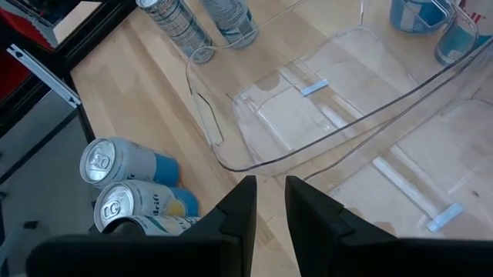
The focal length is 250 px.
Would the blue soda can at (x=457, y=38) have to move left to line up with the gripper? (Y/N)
Y
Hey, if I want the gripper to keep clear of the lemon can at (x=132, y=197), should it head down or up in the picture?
up
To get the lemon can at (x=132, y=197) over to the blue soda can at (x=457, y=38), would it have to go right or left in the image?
right
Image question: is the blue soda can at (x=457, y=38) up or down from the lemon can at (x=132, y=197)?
up
